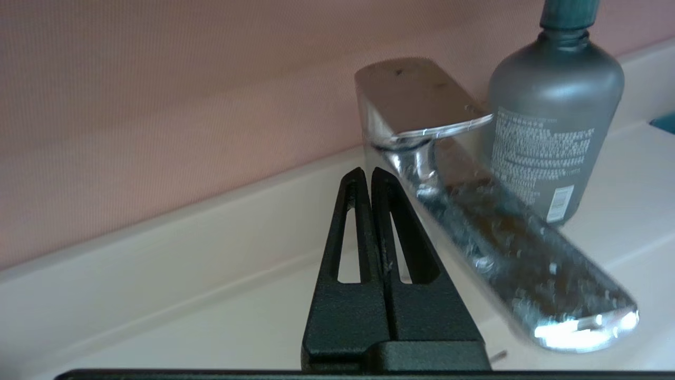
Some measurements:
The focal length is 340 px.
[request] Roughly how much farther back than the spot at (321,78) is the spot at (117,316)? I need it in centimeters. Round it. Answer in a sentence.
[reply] The additional distance from the camera to the spot at (117,316), beyond the spot at (321,78), is 4 cm.
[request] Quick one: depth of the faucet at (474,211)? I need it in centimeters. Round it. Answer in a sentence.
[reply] The distance between the lens and the faucet at (474,211) is 14 cm.
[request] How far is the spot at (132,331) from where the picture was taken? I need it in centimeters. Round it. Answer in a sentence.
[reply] The image puts the spot at (132,331) at a depth of 28 cm.
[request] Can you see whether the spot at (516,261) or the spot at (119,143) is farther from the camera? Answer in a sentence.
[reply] Of the spot at (516,261) and the spot at (119,143), the one sitting further away is the spot at (119,143).
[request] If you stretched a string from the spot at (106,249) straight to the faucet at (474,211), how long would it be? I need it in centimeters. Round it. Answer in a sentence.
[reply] In the real scene, the spot at (106,249) and the faucet at (474,211) are separated by 25 cm, point to point.
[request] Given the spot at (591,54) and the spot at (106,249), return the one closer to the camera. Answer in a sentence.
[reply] Between the spot at (591,54) and the spot at (106,249), the one that comes first in depth is the spot at (591,54).
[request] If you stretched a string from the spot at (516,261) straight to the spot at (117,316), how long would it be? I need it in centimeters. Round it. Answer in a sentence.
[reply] The spot at (117,316) lies at a distance from the spot at (516,261) of about 30 cm.
